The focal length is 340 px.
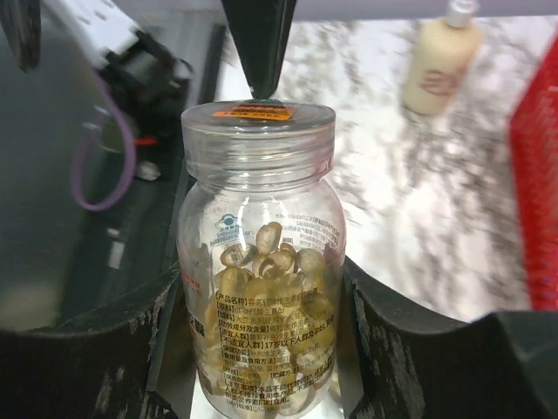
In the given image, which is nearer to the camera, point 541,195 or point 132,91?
point 541,195

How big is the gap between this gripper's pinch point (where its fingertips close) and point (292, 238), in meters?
0.07

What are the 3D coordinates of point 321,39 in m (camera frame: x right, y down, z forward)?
(0.072, -0.311, 0.618)

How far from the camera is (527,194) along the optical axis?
0.42 metres

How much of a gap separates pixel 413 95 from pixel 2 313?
0.63 m

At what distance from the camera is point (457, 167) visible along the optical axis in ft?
1.58

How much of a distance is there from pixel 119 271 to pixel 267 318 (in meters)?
0.41

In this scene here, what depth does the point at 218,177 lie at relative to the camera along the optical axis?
0.255ft

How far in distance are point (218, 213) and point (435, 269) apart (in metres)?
0.40

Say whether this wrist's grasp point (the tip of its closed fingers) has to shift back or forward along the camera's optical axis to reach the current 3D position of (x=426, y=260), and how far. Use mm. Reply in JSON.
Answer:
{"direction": "forward", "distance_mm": 275}

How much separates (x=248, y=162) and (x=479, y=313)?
0.42m

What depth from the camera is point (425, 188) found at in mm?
469

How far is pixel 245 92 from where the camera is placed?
570 millimetres

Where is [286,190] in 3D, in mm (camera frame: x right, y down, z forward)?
(1, -5, 81)

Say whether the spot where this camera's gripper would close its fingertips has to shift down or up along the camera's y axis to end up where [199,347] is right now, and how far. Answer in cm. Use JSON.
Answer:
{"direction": "down", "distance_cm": 2.0}

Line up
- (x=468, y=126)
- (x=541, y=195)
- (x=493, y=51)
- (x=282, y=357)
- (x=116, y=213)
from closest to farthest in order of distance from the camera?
(x=282, y=357), (x=541, y=195), (x=116, y=213), (x=468, y=126), (x=493, y=51)

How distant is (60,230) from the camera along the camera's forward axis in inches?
18.53

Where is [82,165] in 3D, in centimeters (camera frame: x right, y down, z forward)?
(-30.4, -7.0, 51.8)

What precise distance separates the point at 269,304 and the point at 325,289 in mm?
17

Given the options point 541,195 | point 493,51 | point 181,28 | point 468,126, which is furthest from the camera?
point 181,28

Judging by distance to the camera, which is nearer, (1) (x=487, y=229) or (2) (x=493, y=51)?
(1) (x=487, y=229)

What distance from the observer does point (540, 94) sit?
1.342ft

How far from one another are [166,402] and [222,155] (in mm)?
68

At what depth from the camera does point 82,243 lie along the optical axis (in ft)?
1.51

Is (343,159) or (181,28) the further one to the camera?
(181,28)

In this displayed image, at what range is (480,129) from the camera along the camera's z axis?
20.00 inches

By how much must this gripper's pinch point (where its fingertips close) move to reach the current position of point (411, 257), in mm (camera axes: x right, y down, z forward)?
(169, 39, 278)
